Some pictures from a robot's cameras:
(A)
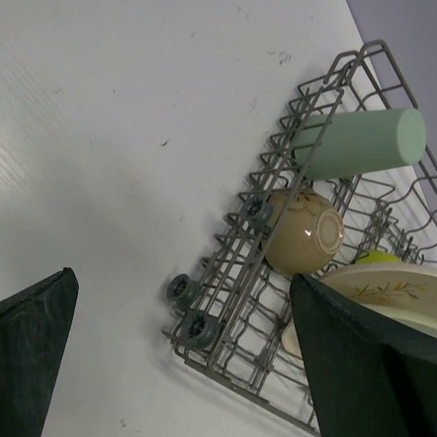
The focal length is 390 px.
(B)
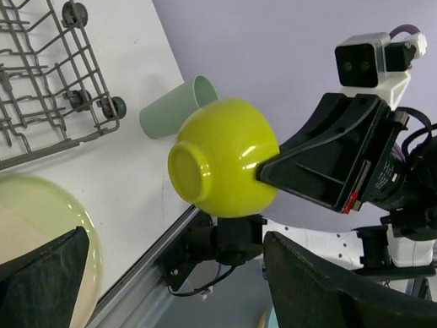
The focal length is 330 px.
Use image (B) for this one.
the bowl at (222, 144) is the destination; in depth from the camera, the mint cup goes closer
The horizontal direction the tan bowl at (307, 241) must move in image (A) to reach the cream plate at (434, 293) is right.
